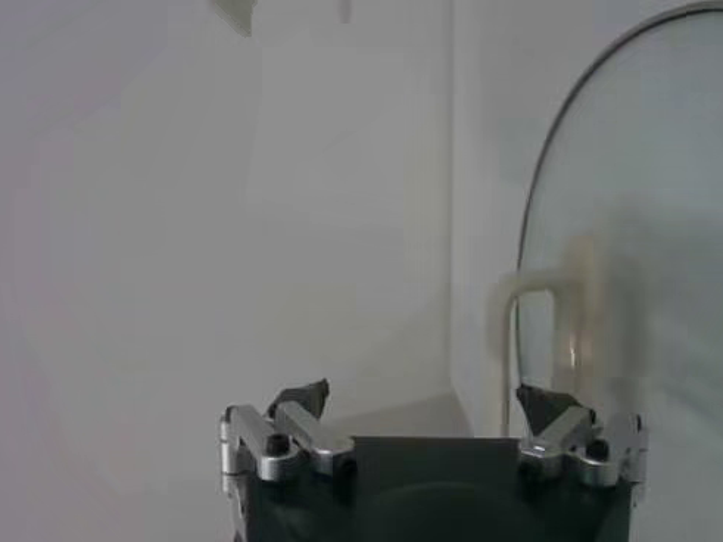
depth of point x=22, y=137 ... 21.2 in.
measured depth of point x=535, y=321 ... 13.0 in.
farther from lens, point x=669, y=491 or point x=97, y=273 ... Point x=97, y=273.
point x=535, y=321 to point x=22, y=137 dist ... 21.5 in.
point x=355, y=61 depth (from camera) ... 21.0 in.
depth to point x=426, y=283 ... 23.8 in.
